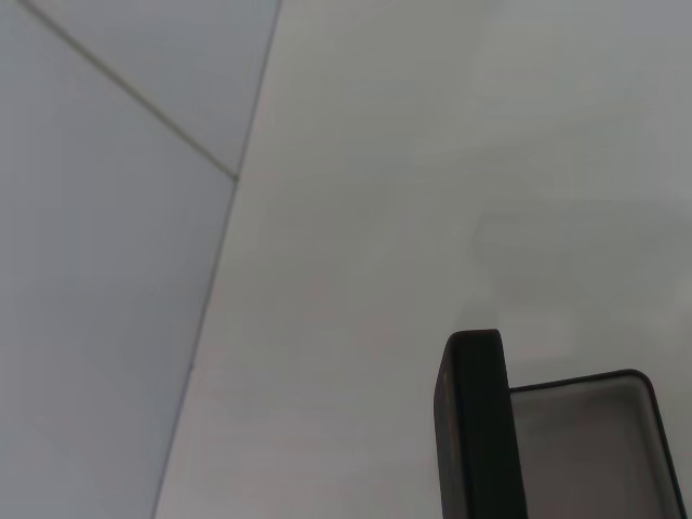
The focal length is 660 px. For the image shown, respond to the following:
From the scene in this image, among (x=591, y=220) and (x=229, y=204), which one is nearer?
(x=591, y=220)

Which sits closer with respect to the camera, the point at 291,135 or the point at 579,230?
the point at 579,230

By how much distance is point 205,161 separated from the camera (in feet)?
1.56

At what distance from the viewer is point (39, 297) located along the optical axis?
361mm

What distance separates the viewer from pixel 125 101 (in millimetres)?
406

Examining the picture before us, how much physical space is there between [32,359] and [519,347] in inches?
10.12

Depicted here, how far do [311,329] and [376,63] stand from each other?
19.3 cm

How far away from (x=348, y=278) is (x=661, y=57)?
213 millimetres

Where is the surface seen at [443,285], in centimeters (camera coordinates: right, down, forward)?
(6.0, 1.3, 37.4)

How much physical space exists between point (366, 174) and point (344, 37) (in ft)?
0.41

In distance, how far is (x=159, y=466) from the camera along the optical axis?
16.97 inches

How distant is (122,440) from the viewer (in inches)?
16.20

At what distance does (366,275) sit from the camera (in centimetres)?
40.2

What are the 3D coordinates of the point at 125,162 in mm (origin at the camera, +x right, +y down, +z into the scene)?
(-132, -62, 412)

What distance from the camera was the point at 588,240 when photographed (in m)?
0.34

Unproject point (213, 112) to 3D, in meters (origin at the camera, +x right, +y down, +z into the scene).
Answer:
(-0.090, -0.108, 0.476)

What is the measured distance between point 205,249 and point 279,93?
0.14m

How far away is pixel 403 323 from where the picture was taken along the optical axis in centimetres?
37.7

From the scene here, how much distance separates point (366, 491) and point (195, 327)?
17.7 cm

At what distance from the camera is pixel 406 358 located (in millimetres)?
367
